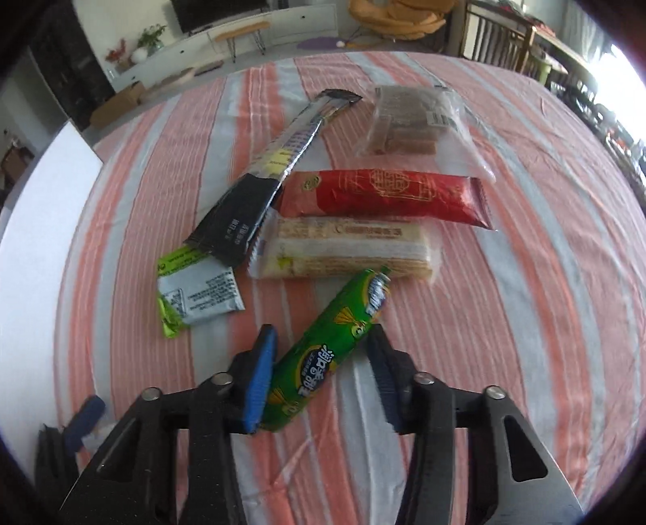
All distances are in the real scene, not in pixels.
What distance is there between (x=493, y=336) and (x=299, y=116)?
0.215 meters

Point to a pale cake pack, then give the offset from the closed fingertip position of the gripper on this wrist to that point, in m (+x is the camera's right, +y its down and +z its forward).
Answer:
(347, 246), offset (0.013, -0.047, -0.002)

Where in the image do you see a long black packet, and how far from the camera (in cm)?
(242,217), 13.8 cm

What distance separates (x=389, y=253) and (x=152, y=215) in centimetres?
18.8

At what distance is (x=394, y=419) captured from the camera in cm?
6.9

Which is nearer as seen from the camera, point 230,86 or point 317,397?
point 317,397

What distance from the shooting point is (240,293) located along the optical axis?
5.48 inches

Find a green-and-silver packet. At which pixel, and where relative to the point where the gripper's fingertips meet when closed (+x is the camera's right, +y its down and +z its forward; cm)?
[198, 294], offset (-6.9, -2.1, 0.0)

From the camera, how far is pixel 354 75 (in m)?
0.241

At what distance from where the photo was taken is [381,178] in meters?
0.130

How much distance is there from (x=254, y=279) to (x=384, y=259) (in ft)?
0.243

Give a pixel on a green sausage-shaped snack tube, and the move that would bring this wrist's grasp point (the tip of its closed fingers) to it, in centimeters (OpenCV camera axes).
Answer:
(363,299), offset (1.9, -2.2, -1.8)

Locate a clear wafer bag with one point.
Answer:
(412, 121)

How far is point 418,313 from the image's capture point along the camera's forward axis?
125 mm

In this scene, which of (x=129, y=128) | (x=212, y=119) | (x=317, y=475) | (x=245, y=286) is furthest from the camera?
(x=129, y=128)

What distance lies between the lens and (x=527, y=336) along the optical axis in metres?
0.109

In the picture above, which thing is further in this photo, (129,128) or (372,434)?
(129,128)

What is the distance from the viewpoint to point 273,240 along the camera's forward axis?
13.3 centimetres

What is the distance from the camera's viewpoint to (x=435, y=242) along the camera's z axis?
0.461 ft

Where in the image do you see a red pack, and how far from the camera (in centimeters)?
[382, 198], 12.7 centimeters

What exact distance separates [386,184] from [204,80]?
2.265 metres

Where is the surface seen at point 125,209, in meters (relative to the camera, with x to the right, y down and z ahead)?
(-0.189, -0.057, 0.185)

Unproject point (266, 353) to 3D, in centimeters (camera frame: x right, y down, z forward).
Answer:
(-2.2, 3.5, 9.7)
